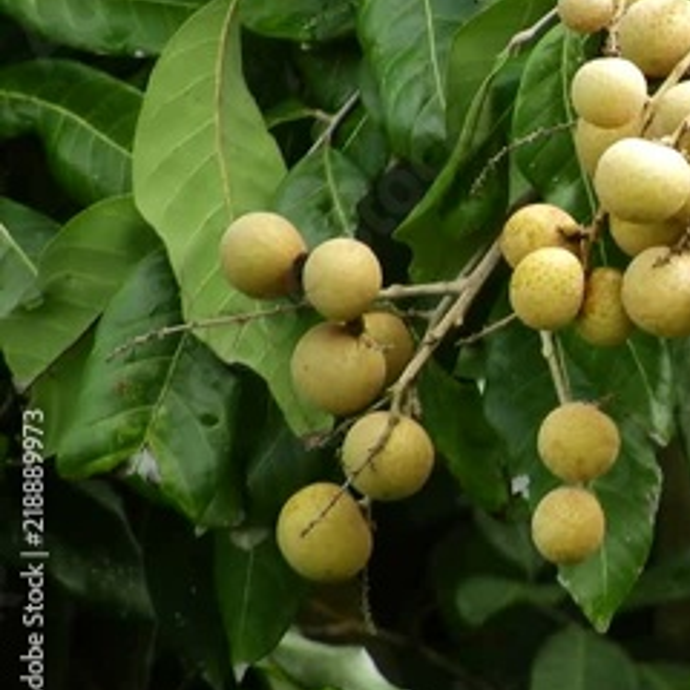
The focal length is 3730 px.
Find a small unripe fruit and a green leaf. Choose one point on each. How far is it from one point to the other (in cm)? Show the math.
Small unripe fruit: at (323, 533), depth ≈ 99.3 cm
Green leaf: at (211, 194), depth ≈ 109.3 cm
Gap in the image plane ≈ 10.3 cm
Depth gap = 109.3 − 99.3 = 10.0 cm
Total distance = √(gap in the image plane² + depth gap²) = √(10.3² + 10.0²) = 14.4 cm
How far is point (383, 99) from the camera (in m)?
1.09
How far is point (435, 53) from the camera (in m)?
1.09
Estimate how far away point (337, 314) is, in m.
0.98
